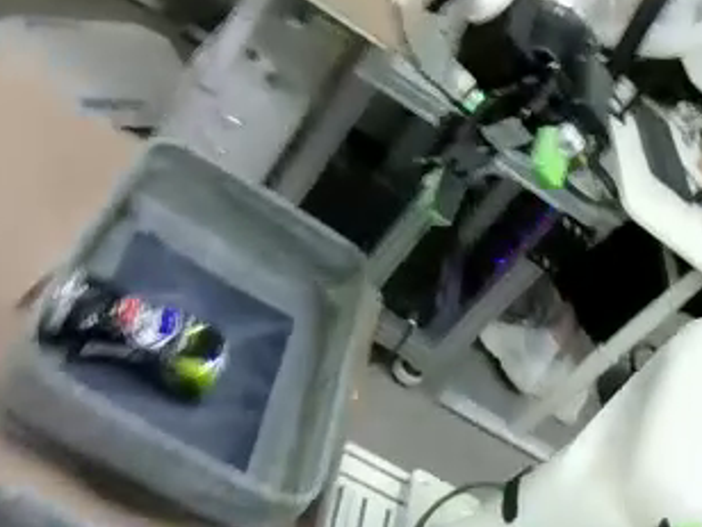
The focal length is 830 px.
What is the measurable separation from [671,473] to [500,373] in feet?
6.277

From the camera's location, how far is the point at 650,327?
6.433 ft

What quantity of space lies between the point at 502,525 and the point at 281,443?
229 millimetres

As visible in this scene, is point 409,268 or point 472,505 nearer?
point 472,505

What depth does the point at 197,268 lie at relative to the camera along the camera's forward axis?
0.718 m

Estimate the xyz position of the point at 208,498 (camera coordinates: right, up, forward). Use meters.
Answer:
(-0.093, -0.149, 0.510)

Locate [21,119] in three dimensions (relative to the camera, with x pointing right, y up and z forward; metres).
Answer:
(-0.310, 0.140, 0.734)

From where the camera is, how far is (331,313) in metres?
0.743

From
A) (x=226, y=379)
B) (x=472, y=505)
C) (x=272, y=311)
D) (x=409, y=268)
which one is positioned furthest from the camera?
(x=409, y=268)

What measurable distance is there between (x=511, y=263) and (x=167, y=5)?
150.4 cm

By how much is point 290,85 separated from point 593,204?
72.3 cm

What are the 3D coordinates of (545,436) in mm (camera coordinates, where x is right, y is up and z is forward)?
(574, -507, 2355)

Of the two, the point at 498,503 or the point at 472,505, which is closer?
the point at 498,503

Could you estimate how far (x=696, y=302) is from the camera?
1.935 meters

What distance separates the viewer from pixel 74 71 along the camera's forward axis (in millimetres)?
2064

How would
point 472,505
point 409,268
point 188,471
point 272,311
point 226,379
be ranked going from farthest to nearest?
point 409,268 → point 472,505 → point 272,311 → point 226,379 → point 188,471

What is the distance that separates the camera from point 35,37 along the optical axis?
2072 mm

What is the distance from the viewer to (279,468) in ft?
2.022

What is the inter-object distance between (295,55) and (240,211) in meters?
1.255

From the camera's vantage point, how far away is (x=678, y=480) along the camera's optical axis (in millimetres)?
536

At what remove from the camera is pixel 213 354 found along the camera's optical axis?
603mm

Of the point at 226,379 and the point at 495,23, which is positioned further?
the point at 226,379

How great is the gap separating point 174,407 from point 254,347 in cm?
10.5
